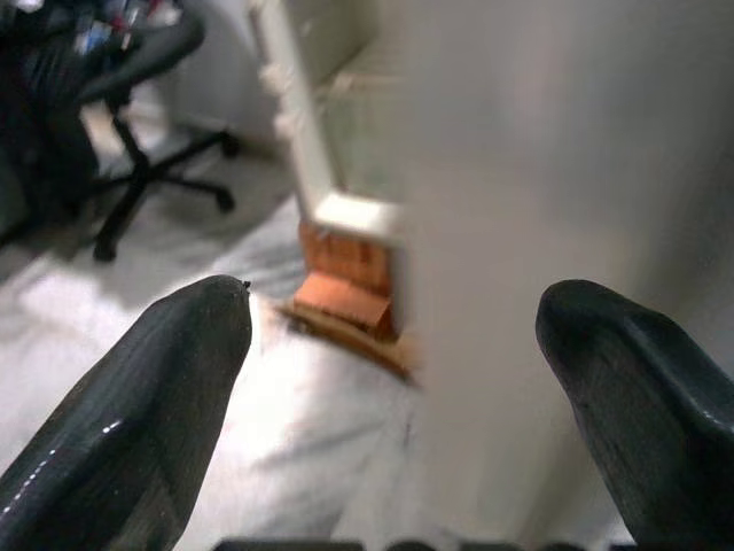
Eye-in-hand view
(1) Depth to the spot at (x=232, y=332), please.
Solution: About 93 millimeters.
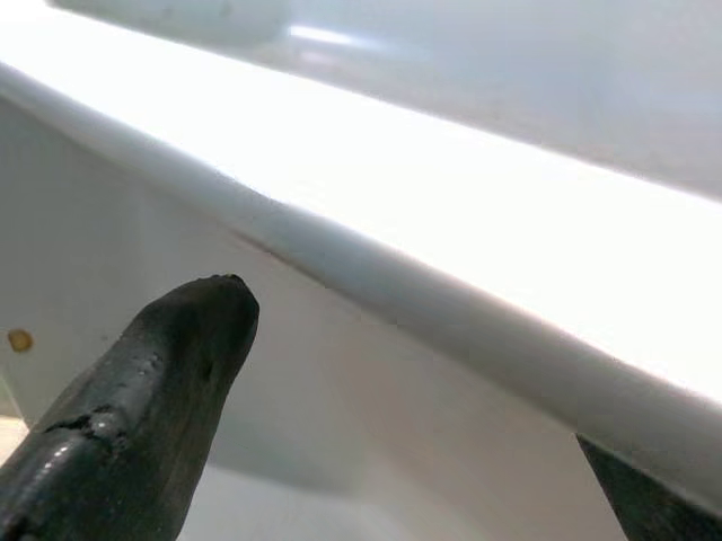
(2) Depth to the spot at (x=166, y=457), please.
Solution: About 64 millimeters.
